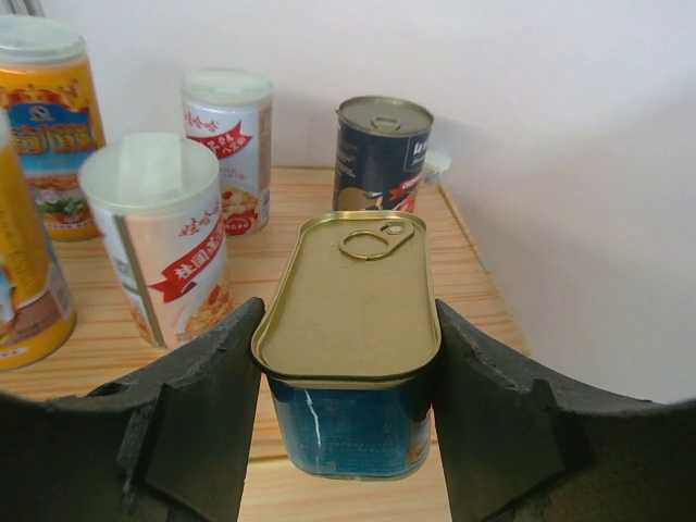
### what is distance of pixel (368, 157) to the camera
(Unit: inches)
12.6

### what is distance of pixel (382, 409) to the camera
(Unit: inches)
4.3

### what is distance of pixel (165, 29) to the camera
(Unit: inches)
20.4

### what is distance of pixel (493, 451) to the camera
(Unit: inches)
3.1

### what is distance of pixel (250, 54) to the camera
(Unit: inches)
19.4

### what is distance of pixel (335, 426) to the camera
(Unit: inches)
4.5

